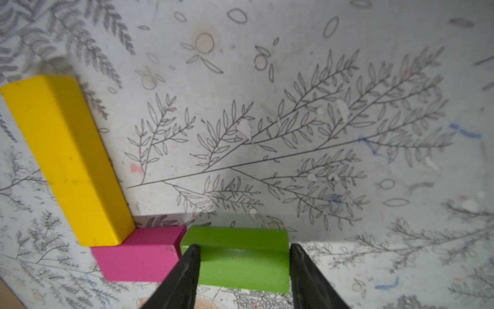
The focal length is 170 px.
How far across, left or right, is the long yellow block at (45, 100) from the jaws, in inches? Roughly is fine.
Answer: left by 4 in
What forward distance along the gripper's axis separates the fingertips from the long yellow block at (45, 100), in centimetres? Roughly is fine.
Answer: 2 cm
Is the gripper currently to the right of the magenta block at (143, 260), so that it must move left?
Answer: yes
